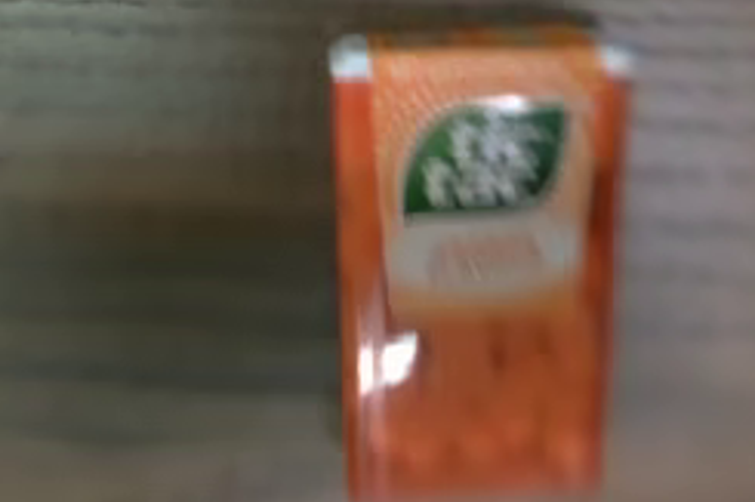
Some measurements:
the orange box at (x=482, y=115) physical width:
4 cm
